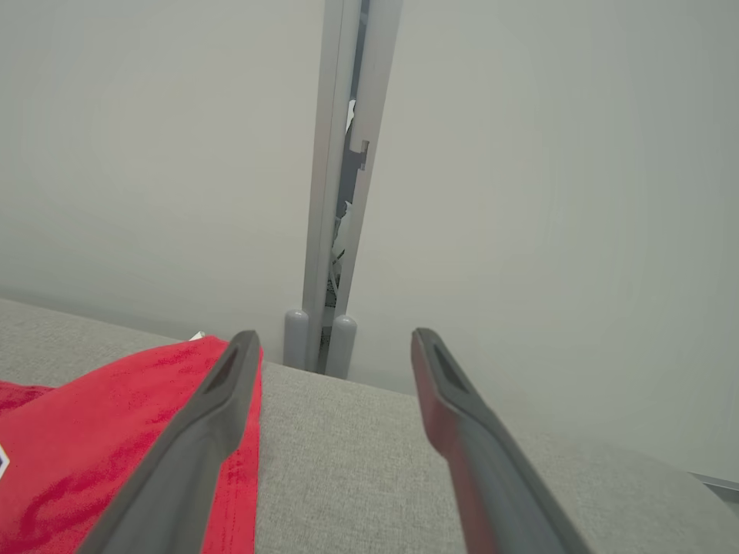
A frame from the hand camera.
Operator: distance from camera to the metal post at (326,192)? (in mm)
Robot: I'd estimate 469 mm.
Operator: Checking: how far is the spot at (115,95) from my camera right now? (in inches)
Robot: Maybe 17.0 in.
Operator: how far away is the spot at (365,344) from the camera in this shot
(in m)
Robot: Its depth is about 0.554 m.
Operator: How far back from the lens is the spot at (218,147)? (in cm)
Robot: 44.6 cm from the camera.
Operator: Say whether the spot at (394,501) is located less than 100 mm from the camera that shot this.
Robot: No.
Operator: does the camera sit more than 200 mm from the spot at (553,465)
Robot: Yes.
